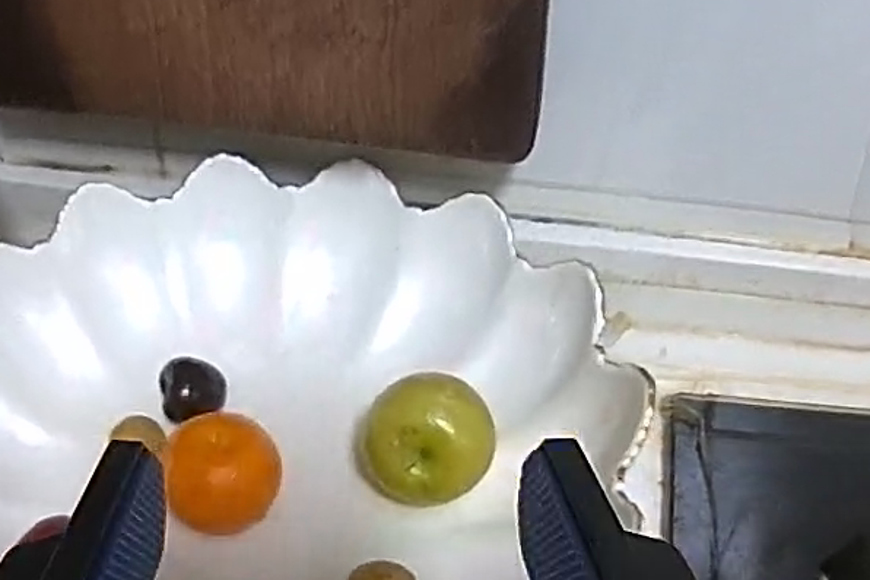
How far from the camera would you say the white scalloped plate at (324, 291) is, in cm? 40.6 centimetres
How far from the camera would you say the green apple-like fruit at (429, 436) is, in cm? 30.4 centimetres
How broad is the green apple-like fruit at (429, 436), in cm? 4.7 centimetres
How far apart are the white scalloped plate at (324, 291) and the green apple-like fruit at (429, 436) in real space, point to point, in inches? 4.6 inches
